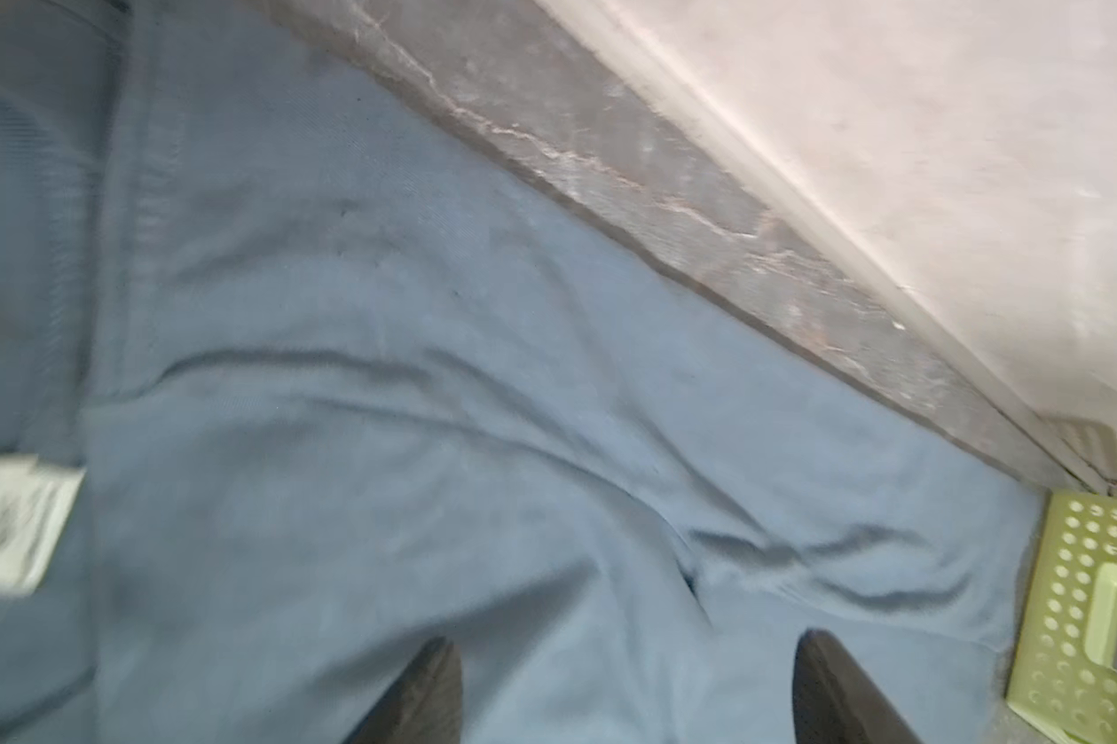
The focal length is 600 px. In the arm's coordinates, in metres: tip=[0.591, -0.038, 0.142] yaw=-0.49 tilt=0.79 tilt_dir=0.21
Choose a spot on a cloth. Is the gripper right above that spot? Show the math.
Cloth: at (409, 421)
Going straight down, the gripper lands at: (386, 510)
Gap right in the image ≈ 0.006 m
Gap up in the image ≈ 0.026 m
Image right, in the arm's axes = (cos(yaw), sin(yaw)) = (cos(-0.49), sin(-0.49)) = (0.882, -0.471)
Image up, in the arm's axes = (-sin(yaw), cos(yaw)) = (0.471, 0.882)
Move = gap right × image right + gap up × image up = 0.006 × (0.882, -0.471) + 0.026 × (0.471, 0.882) = (0.018, 0.020) m
New position = tip + move = (0.591, -0.038) + (0.018, 0.020) = (0.609, -0.018) m
Length of the move = √(0.018² + 0.020²) = 0.027 m
Lined up (within 0.02 m)? 0.027 ≥ 0.02, so no
